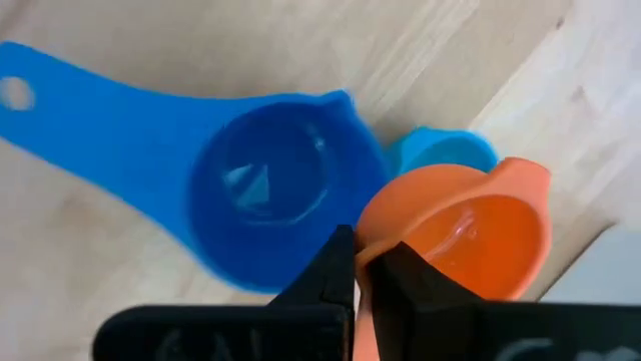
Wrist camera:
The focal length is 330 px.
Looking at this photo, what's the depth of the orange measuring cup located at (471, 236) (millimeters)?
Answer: 116 millimeters.
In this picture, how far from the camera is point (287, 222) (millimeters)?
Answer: 161 millimeters.
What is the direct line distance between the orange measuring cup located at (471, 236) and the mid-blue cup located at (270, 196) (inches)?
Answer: 3.6 inches.
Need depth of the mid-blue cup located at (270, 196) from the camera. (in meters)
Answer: 0.159 meters.
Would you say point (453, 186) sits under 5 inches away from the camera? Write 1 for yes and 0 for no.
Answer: 1
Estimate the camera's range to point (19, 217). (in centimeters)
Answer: 13.4 centimeters.
